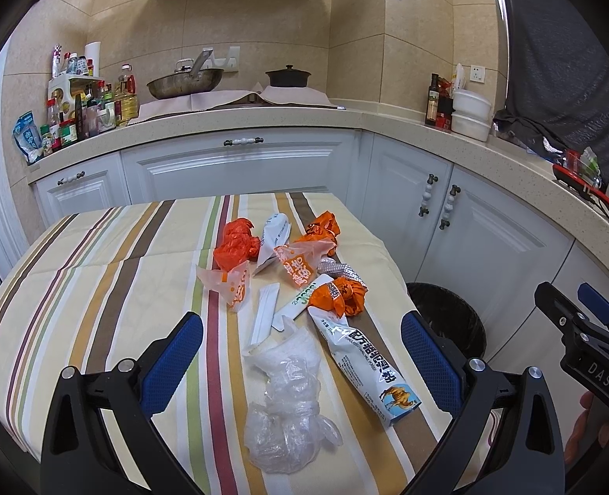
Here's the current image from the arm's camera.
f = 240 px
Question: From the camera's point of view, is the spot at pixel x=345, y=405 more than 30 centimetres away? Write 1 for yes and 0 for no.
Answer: 0

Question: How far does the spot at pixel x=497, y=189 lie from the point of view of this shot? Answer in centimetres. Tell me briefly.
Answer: The z-distance from the camera to the spot at pixel x=497, y=189 is 37.3 centimetres.

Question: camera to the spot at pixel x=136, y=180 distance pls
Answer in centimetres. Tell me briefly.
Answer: The distance between the lens and the spot at pixel x=136, y=180 is 59.2 centimetres.

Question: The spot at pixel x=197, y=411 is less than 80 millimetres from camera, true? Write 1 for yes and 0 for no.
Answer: 0

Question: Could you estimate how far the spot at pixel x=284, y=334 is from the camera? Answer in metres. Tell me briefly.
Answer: The spot at pixel x=284, y=334 is at a depth of 0.220 metres.

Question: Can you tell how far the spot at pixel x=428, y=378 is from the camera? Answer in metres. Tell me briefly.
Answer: The spot at pixel x=428, y=378 has a depth from the camera of 0.078 metres.

